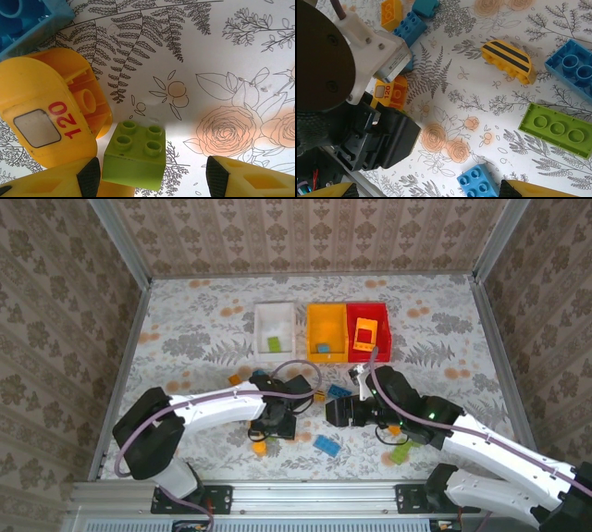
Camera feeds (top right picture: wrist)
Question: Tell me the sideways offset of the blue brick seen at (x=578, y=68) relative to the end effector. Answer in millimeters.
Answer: 139 millimeters right

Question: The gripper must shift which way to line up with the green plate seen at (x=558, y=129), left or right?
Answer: right

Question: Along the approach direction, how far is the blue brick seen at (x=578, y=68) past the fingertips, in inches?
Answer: about 4.7 inches

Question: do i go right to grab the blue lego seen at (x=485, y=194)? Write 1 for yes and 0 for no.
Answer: 1

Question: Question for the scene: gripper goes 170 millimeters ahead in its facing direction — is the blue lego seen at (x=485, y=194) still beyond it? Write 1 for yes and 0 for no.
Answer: 0

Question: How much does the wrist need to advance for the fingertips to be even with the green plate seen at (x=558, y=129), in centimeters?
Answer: about 10.6 centimeters

